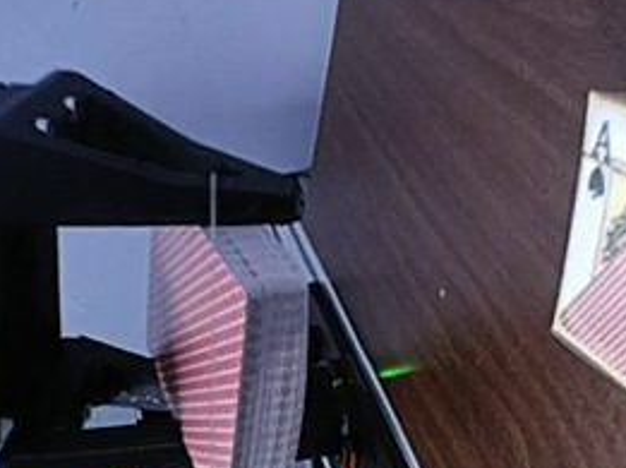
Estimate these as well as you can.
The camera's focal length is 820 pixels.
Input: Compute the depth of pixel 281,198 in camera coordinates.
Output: About 19.4 cm.
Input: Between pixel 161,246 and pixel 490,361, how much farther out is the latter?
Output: About 16.5 cm.
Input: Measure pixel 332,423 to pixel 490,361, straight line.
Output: About 17.0 cm.
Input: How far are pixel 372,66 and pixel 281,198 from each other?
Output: About 31.6 cm.
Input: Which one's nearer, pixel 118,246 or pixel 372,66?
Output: Pixel 372,66.
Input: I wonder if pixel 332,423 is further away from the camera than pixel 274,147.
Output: No.
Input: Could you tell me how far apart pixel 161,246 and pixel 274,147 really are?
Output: About 46.0 cm.
